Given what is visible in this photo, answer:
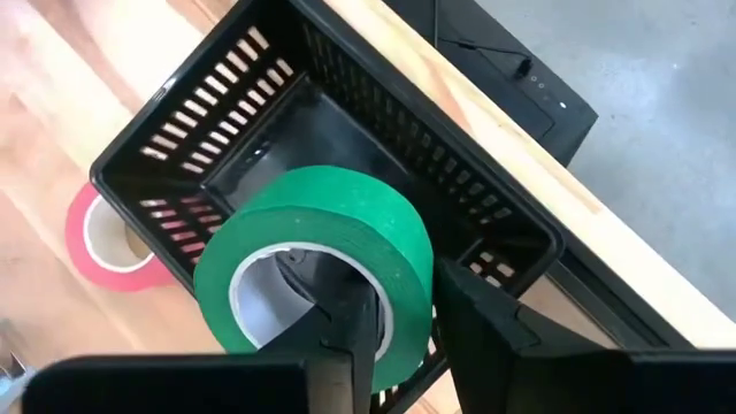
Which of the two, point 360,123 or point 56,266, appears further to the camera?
point 56,266

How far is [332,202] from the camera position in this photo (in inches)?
3.25

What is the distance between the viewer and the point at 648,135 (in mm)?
963

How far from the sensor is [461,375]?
0.270ft

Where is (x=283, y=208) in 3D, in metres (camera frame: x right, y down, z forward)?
(-0.020, 0.000, 0.081)

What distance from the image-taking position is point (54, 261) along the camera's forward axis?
0.213 meters

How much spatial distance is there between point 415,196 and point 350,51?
0.078m

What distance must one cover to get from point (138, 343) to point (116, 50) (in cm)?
17.1

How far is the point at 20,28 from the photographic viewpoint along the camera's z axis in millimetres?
225

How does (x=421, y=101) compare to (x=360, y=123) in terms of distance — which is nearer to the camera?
(x=421, y=101)

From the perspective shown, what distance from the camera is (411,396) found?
5.33 inches

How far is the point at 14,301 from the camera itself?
0.704 ft

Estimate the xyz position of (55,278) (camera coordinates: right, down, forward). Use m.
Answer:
(-0.185, 0.042, 0.213)

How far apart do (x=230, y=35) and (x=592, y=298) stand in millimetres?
195

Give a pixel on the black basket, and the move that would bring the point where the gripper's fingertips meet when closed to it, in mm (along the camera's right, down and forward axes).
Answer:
[207,145], offset (-93, -49, 74)

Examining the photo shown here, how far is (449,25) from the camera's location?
0.538 m

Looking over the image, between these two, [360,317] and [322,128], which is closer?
[360,317]

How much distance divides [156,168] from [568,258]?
193 mm
